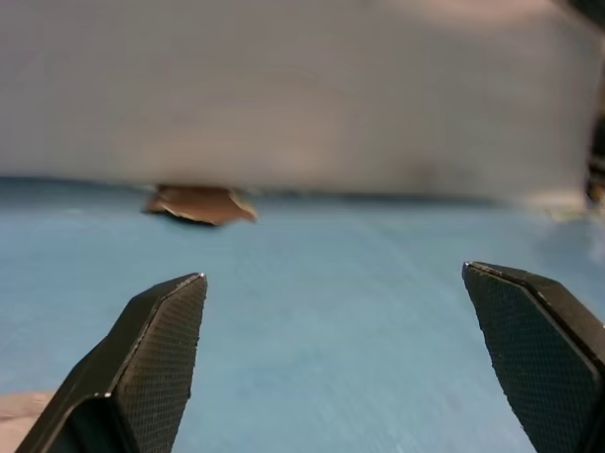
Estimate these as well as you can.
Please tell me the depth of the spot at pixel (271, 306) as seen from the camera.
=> I'd estimate 32 cm.
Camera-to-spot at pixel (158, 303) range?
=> It's about 8 cm away.
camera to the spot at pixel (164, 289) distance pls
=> Estimated at 8 cm.
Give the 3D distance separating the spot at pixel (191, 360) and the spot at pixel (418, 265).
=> ~39 cm
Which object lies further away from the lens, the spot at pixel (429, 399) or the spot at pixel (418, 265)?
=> I'd go with the spot at pixel (418, 265).
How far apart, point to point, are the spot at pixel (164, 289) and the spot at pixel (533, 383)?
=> approx 8 cm
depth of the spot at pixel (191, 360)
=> Around 10 cm.
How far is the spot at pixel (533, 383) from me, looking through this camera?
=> It's 7 cm away.
